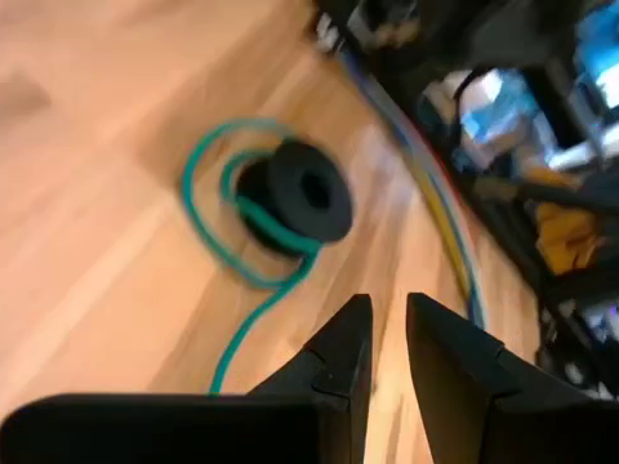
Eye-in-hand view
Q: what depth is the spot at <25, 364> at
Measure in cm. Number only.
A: 15.6
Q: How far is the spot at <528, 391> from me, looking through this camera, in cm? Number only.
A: 5.4
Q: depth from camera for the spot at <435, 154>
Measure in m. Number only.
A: 0.460
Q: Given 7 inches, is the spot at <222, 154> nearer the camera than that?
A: No
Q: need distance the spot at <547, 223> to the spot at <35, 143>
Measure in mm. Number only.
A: 641
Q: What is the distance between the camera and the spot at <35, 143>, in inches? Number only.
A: 7.3
